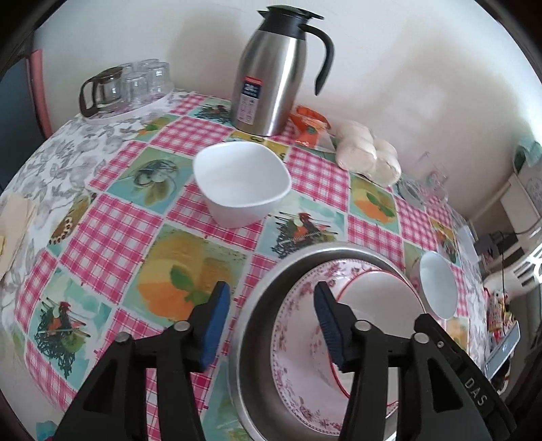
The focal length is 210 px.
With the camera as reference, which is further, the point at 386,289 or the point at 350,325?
the point at 386,289

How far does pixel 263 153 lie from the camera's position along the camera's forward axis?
10.61 inches

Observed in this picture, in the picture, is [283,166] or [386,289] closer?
[386,289]

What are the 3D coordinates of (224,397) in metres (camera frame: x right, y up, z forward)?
(-0.046, -0.164, 0.157)

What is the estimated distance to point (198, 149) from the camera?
12.86 inches

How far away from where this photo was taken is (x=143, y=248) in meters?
0.219

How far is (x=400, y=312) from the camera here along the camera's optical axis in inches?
6.49

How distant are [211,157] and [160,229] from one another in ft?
0.373

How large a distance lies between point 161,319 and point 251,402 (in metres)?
0.125

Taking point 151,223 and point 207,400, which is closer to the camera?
point 207,400

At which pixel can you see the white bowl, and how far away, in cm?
(241, 183), 30.4 cm

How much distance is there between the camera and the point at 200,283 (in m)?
0.218

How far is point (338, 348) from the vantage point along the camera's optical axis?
7.0 cm

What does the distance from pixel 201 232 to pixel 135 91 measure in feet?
1.352

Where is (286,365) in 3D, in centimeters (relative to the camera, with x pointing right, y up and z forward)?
(1.4, -11.5, 15.5)

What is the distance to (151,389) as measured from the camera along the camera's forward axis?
13.9 centimetres

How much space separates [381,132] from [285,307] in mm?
536

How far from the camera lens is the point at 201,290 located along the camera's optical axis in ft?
0.701
